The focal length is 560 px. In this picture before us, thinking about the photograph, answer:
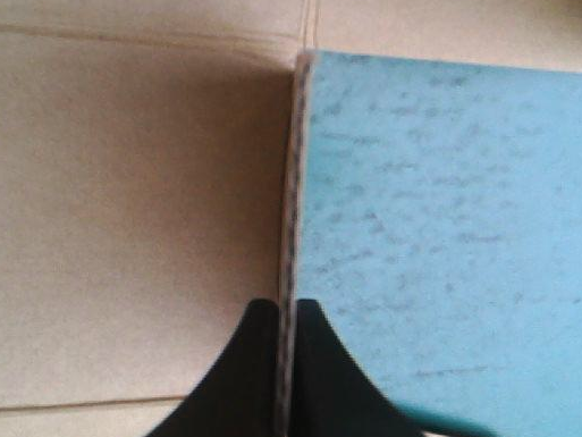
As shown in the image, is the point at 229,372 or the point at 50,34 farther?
the point at 50,34

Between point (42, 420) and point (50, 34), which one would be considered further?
point (42, 420)

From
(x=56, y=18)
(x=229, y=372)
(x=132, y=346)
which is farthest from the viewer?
(x=132, y=346)

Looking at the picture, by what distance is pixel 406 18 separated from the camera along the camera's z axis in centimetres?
14.4

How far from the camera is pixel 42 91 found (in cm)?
13.0

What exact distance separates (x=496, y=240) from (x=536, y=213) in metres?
0.015

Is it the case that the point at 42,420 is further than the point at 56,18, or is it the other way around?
the point at 42,420

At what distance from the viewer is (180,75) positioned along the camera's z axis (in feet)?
0.444

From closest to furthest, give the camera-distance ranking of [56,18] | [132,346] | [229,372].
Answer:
[229,372], [56,18], [132,346]

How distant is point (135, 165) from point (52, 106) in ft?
0.077

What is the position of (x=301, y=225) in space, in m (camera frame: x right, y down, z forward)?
(0.003, 0.002, 0.158)

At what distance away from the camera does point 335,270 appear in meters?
0.166

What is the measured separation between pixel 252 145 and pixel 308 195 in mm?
22

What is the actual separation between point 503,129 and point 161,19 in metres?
0.099

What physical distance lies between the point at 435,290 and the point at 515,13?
0.273 ft

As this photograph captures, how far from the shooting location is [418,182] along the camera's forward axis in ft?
0.533

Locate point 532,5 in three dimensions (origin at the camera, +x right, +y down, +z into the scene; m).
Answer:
(0.065, -0.057, 0.151)

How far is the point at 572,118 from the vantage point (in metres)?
0.166

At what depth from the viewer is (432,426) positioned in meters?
0.196

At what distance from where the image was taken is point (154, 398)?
166 mm

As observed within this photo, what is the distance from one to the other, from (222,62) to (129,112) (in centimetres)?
2.6

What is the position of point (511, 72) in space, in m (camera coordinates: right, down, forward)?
(0.061, -0.041, 0.156)

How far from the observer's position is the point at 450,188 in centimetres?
16.6
